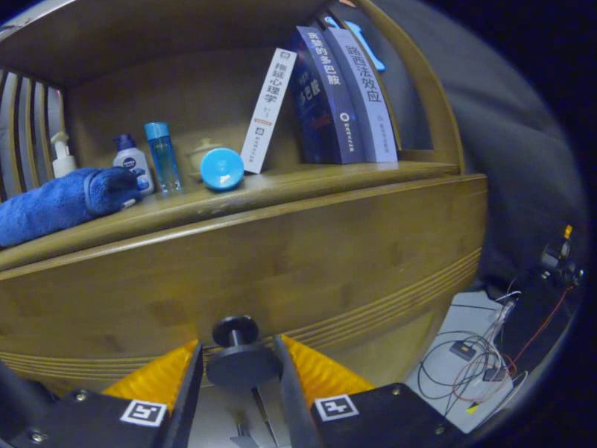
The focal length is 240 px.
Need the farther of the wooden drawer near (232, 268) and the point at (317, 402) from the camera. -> The wooden drawer near (232, 268)
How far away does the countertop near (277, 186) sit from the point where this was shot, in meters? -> Roughly 0.158 m
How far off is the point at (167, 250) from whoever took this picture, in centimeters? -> Roughly 11.5 cm
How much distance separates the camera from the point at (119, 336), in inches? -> Roughly 4.3 in
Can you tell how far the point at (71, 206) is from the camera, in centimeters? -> Roughly 14.7 cm
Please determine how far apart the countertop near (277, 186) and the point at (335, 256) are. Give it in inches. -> Roughly 2.5 in
